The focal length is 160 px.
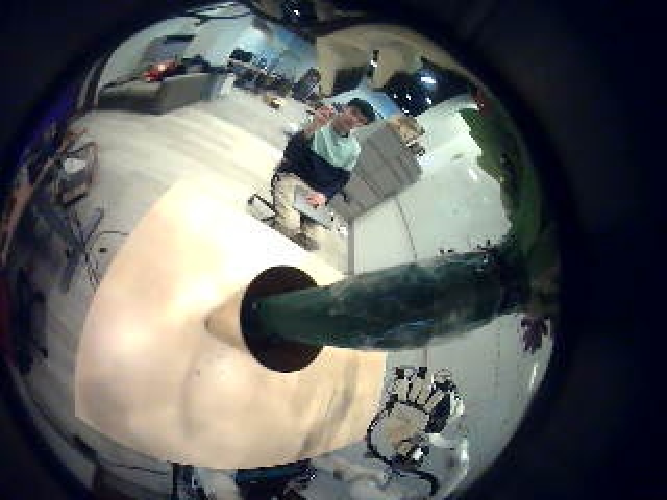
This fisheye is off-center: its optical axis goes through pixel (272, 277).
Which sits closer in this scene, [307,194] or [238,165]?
[307,194]

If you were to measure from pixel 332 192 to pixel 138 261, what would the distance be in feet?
3.95

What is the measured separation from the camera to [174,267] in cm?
33.4

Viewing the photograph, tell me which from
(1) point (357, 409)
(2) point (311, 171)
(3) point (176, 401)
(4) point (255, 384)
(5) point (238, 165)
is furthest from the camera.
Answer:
(5) point (238, 165)

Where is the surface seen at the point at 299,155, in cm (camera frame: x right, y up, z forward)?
(15.2, 77.6, 82.1)

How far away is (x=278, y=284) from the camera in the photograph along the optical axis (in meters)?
0.17

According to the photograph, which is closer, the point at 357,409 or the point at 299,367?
the point at 299,367

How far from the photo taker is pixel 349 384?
1.723 ft

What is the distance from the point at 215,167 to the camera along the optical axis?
1328mm

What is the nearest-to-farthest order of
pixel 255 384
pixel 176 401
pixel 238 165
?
pixel 176 401 → pixel 255 384 → pixel 238 165

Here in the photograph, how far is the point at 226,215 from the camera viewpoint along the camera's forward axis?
17.52 inches

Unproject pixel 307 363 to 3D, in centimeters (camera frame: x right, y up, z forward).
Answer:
(3.0, -8.1, 13.3)

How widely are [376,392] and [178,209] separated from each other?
117.5cm

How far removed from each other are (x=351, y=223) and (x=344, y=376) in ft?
7.64

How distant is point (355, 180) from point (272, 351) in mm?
2296

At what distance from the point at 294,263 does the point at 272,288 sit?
387 millimetres

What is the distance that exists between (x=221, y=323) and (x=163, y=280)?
25.5 centimetres

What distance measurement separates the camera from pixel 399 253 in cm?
140.2

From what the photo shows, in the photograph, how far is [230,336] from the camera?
13.4cm

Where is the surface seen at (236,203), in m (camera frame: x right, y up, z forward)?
(-0.363, 0.704, 1.363)

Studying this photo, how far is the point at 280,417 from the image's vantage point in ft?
1.17

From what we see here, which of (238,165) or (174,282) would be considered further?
(238,165)

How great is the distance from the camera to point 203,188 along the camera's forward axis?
47.79 inches
